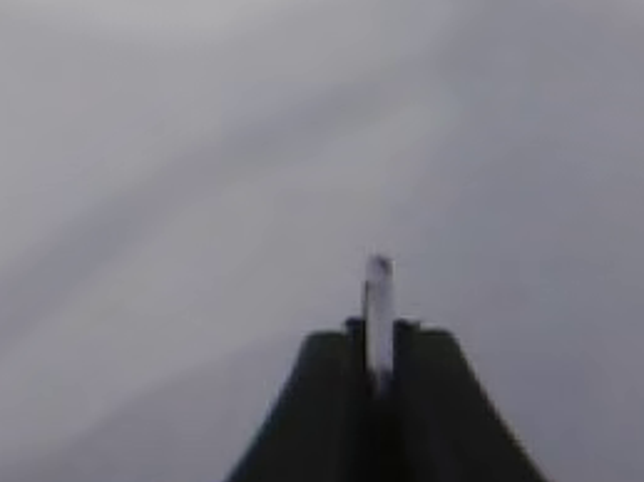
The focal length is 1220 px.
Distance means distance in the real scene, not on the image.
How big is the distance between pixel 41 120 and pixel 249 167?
0.058 metres

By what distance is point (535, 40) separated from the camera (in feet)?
0.873

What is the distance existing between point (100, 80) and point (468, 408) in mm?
214

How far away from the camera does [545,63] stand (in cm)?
26.3

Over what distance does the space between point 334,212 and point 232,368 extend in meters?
0.039

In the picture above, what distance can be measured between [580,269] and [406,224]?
38 mm

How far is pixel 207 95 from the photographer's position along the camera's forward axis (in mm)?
285

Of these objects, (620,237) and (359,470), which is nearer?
(359,470)

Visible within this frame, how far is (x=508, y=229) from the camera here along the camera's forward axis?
25.1 cm

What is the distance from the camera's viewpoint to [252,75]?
0.930ft

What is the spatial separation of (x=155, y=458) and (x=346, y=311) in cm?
4.9

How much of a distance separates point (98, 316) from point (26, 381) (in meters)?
0.020

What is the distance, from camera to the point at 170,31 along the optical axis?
29.5cm

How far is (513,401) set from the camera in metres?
0.238

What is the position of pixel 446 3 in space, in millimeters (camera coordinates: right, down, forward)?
(29, -55, 276)

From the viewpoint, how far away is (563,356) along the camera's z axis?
238 mm

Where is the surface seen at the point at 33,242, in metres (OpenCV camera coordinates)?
(-0.066, 0.000, 0.285)

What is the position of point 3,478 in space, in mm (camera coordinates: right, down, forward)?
(-66, 49, 263)

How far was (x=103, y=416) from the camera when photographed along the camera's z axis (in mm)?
261
